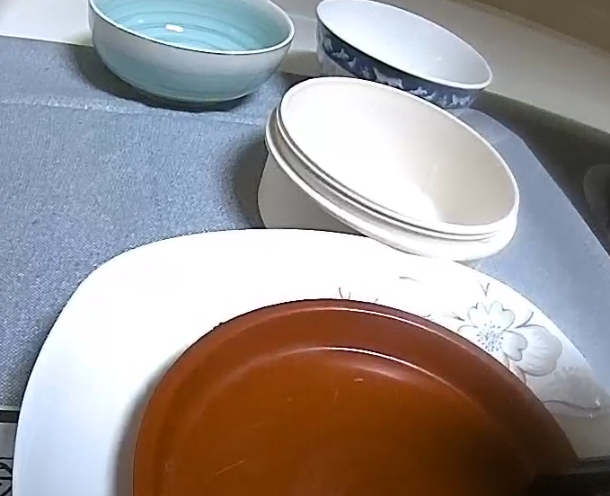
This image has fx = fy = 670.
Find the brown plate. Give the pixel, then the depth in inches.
(360, 464), 8 in

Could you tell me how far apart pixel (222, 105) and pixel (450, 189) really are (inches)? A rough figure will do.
~6 in

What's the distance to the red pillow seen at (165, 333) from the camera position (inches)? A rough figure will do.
can't see any red pillow

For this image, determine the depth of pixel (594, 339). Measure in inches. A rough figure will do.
~13 in

